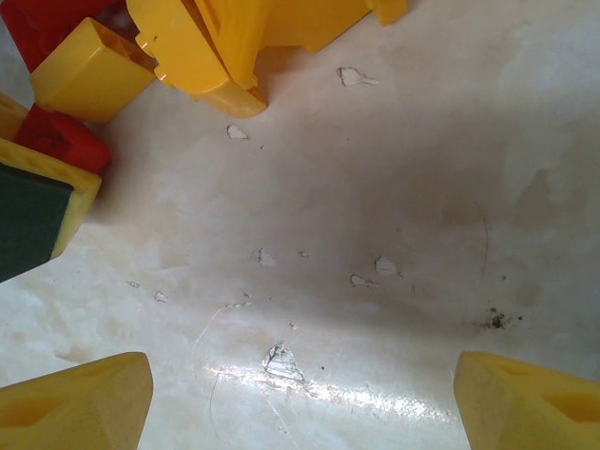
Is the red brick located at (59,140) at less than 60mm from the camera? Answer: no
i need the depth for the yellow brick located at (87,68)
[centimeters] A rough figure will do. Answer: around 15cm
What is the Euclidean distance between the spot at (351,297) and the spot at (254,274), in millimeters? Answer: around 41mm
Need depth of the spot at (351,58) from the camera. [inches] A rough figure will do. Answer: around 6in
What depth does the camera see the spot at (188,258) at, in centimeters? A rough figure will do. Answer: around 16cm
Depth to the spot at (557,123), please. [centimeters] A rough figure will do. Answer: around 12cm
